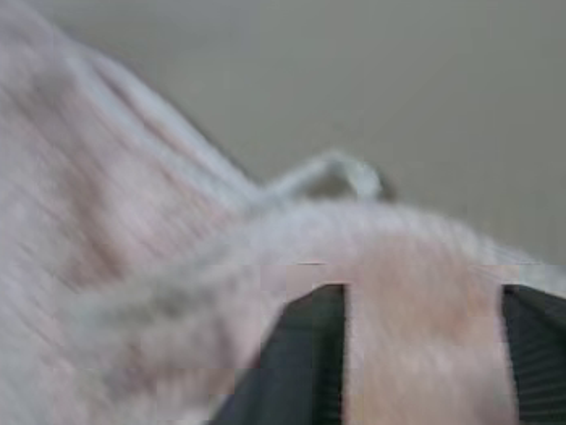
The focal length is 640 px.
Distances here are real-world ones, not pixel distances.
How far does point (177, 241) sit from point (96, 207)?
0.107 feet

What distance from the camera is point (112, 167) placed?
0.228 meters

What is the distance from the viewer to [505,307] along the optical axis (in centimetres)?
9.8

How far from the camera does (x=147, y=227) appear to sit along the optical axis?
208mm

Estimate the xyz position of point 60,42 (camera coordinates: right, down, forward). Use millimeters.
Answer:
(-93, -72, 284)

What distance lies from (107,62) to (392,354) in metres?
0.200

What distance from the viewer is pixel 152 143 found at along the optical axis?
0.779 feet

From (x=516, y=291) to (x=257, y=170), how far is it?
15.2cm

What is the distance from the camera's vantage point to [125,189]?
8.68 inches

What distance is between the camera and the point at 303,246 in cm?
15.4

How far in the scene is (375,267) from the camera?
142mm

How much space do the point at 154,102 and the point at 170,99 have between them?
12 millimetres

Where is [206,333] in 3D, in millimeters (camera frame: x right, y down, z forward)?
(-18, 29, 151)

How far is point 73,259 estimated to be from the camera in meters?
0.200
